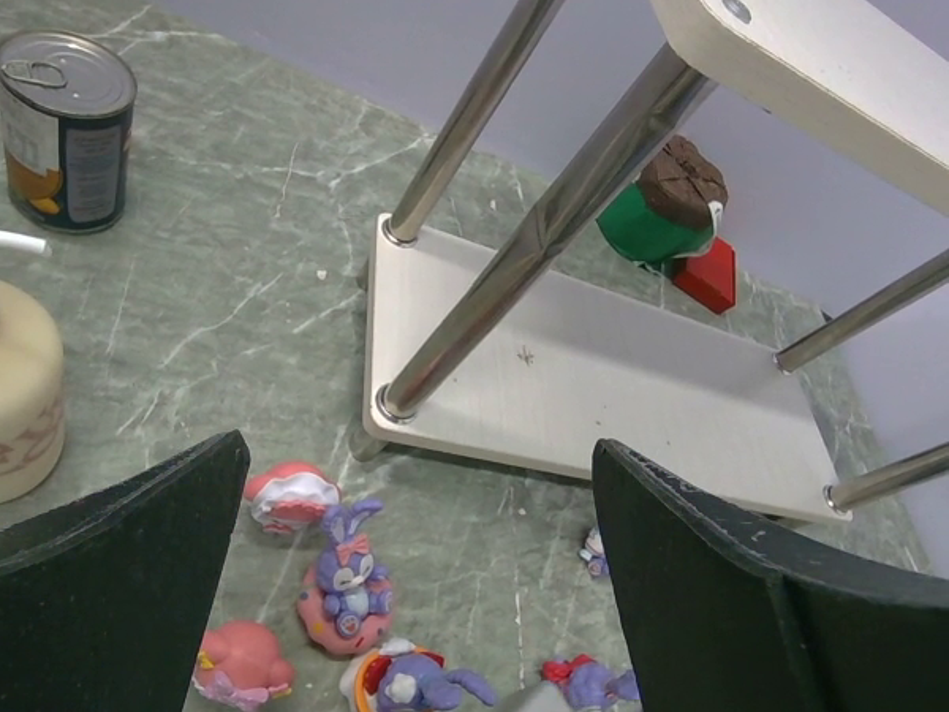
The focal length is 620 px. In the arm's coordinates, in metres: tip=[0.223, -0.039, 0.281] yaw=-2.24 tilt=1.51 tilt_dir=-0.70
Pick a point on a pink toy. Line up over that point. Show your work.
Pink toy: at (241, 671)
Where the gripper would land: (224, 634)
Offset right in the image ~ 0.010 m
Offset up in the image ~ -0.016 m
Image right, in the arm's axes = (cos(yaw), sin(yaw)) = (cos(-2.24), sin(-2.24)) = (-0.620, -0.784)
Image up, in the arm's axes = (-sin(yaw), cos(yaw)) = (0.784, -0.620)
Move = offset right * image right + offset up * image up = 0.010 * (-0.620, -0.784) + (-0.016) * (0.784, -0.620) = (-0.019, 0.002) m
Target = tip + move = (0.223, -0.039) + (-0.019, 0.002) = (0.204, -0.037) m
Length of the move = sqrt((-0.019)**2 + 0.002**2) = 0.019 m
Lined up already (within 0.02 m)? 0.019 < 0.02, so yes
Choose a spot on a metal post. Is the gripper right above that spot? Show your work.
Metal post: at (529, 21)
Where the gripper would land: (224, 634)
Offset right in the image ~ 0.063 m
Offset up in the image ~ 0.301 m
Image right, in the arm's axes = (cos(yaw), sin(yaw)) = (cos(-2.24), sin(-2.24)) = (-0.620, -0.784)
Image up, in the arm's axes = (-sin(yaw), cos(yaw)) = (0.784, -0.620)
Move = offset right * image right + offset up * image up = 0.063 * (-0.620, -0.784) + 0.301 * (0.784, -0.620) = (0.197, -0.236) m
Target = tip + move = (0.223, -0.039) + (0.197, -0.236) = (0.420, -0.275) m
Length of the move = sqrt(0.197**2 + (-0.236)**2) = 0.307 m
Lined up (within 0.02 m)? 0.307 >= 0.02, so no
